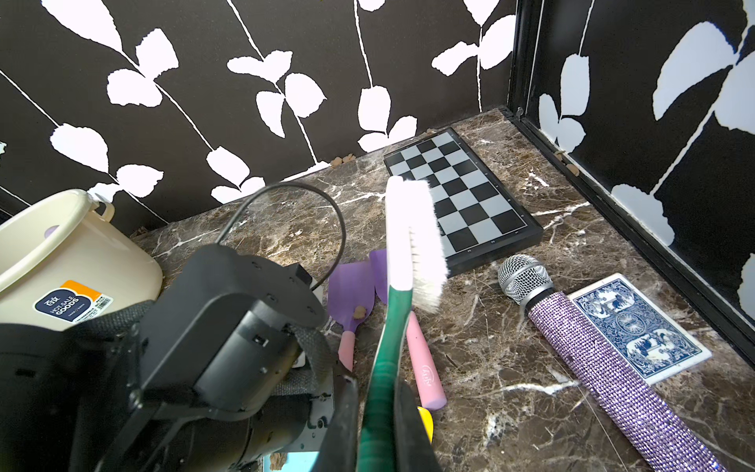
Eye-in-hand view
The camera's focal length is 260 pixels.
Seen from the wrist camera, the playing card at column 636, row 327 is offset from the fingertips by 0.253 m to the right.
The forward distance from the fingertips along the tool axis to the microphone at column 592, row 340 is 0.116 m.
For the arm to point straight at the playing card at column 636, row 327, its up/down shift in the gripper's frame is 0.094 m down.
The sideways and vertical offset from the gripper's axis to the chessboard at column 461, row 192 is 0.133 m to the right and 0.030 m down.
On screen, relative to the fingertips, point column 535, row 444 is lower.
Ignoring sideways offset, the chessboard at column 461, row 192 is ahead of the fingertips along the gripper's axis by 0.337 m.
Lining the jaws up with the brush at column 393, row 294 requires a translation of 0.008 m to the right and 0.018 m up.
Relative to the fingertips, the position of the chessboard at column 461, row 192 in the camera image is higher.
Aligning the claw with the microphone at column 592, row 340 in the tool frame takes 0.196 m to the right and 0.092 m down.
